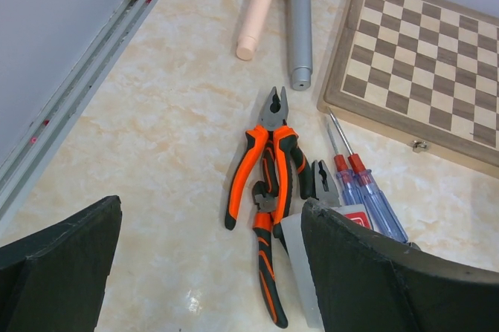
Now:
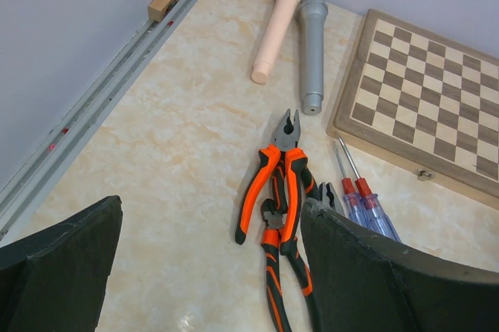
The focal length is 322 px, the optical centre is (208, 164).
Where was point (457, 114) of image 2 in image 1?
[453, 79]
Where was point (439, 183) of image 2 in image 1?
[434, 153]
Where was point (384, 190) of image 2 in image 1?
[378, 164]
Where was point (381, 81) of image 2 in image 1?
[373, 49]
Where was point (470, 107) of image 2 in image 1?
[467, 72]
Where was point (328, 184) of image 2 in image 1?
[320, 162]
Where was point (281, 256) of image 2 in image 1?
[274, 239]
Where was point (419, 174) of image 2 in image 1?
[414, 145]
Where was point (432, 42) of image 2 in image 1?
[426, 4]
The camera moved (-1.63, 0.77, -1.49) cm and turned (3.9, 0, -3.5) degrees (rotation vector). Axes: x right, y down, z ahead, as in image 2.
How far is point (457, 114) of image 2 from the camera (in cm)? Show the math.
Same point in image 1: (453, 79)
Lens distortion: small
Without the rotation = (453, 79) rotated by (-3.9, 0, 3.5) degrees = (454, 117)
Shift in x = 454 - 457 = -3 px, too small to triangulate
Depth by eye ≈ 48.2 cm
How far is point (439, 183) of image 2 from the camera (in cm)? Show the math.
Same point in image 1: (434, 153)
Lens distortion: small
Without the rotation = (434, 153) rotated by (-3.9, 0, 3.5) degrees = (434, 189)
Shift in y = 189 - 183 = 6 px, too small to triangulate
Depth by eye ≈ 44.8 cm
